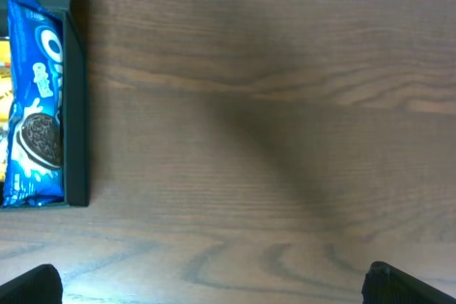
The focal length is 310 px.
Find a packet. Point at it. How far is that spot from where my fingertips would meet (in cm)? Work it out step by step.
Where the fingertips would meet: pixel (209, 287), depth ≈ 9.5 cm
Packet: pixel (33, 179), depth ≈ 24.2 cm
Forward = object depth − fingertip depth = 24.2 − 9.5 = 14.7 cm
Right of the fingertips ≈ -13.7 cm
Down from the fingertips ≈ -2.9 cm
Total distance = √(forward² + right² + down²) = √(14.7² + (-13.7)² + (-2.9)²) = 20.3 cm
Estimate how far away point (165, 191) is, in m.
0.359
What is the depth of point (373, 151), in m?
0.414
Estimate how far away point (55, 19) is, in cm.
28.7
